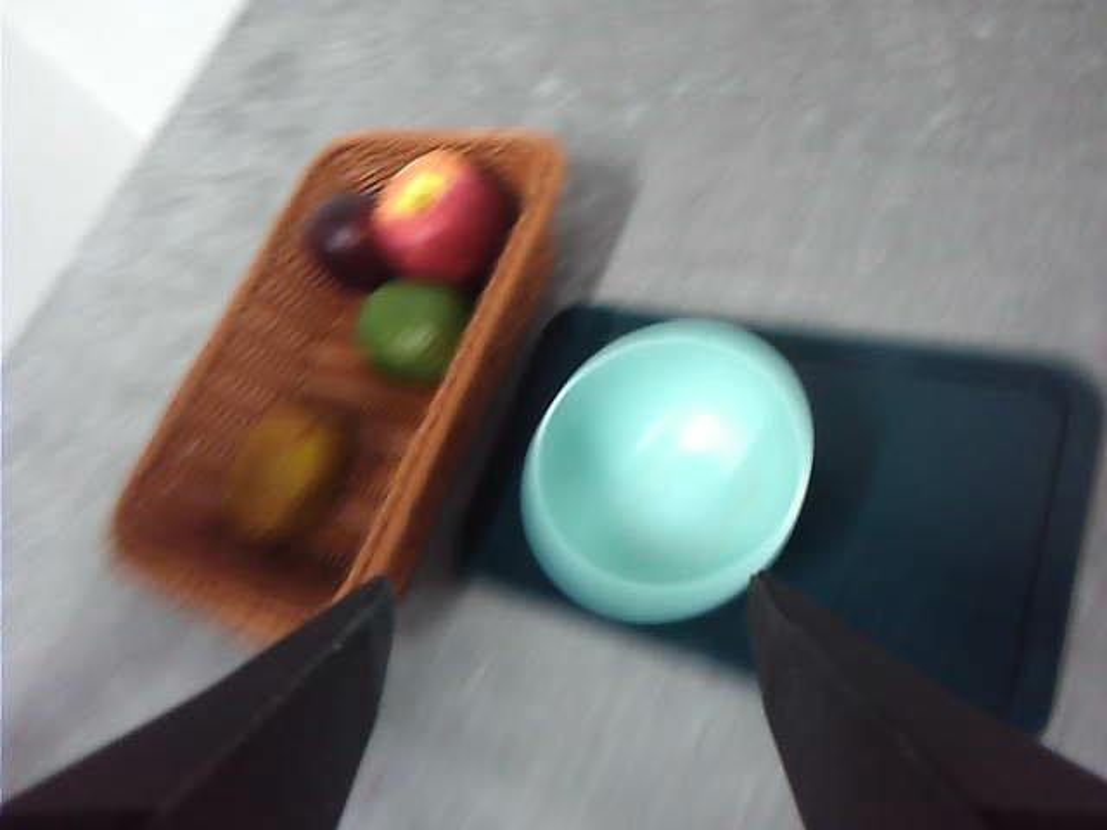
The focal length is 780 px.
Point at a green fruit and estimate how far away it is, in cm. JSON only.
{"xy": [412, 320], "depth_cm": 41.7}
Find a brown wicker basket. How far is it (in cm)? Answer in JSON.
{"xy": [282, 344], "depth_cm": 49.7}
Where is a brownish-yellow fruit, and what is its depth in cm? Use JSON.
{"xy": [286, 474], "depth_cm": 41.5}
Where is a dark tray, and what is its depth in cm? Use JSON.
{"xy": [936, 536], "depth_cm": 32.2}
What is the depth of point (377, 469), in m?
0.448
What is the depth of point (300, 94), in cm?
68.5
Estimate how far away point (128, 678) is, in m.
0.469
